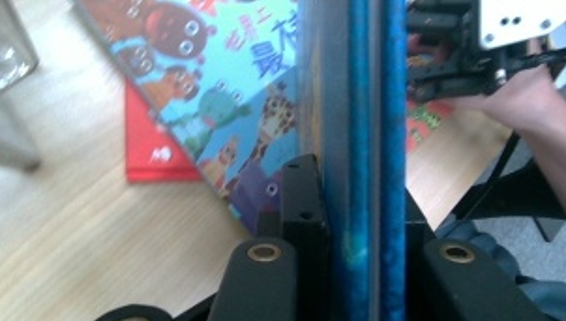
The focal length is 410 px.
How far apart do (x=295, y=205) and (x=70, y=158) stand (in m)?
0.258

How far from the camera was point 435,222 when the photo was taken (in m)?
0.431

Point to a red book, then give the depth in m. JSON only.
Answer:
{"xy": [152, 152], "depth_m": 0.309}

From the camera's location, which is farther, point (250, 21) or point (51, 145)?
point (250, 21)

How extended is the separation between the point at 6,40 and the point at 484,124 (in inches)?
17.83

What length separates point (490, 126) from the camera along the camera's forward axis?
1.544 feet

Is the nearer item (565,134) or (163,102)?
(163,102)

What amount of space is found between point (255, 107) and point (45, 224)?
0.575ft

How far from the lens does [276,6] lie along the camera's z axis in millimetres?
347

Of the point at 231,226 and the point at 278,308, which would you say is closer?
the point at 278,308

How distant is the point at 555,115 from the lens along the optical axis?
35.1 centimetres

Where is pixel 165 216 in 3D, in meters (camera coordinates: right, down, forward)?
(-0.092, 0.044, 0.320)

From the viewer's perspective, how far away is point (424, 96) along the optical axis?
327mm

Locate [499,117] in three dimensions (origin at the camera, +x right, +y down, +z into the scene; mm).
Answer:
(194, -38, 360)

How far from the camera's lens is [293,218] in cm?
8.4

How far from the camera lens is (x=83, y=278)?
11.58 inches

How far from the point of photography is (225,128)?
12.70 inches

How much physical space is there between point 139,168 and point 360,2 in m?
0.269
